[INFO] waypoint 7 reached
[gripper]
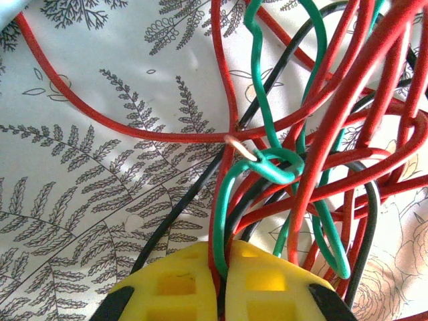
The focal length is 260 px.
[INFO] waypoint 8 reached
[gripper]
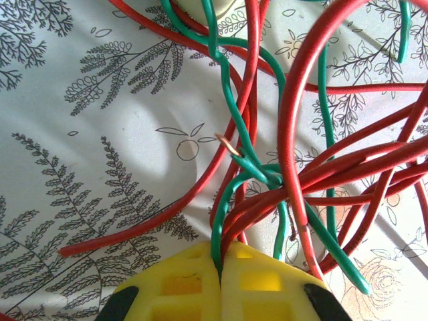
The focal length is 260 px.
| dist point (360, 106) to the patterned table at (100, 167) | 0.11 meters. |
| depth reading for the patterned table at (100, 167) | 0.09 meters. |
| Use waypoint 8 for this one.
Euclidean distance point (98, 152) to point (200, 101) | 0.04 meters. |
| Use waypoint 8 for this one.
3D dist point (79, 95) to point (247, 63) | 0.06 meters. |
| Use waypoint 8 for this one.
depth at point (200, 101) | 0.10 meters. |
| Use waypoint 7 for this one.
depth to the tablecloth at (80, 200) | 0.10 meters. |
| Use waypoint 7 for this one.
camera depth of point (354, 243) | 0.10 meters. |
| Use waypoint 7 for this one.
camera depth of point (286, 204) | 0.08 meters. |
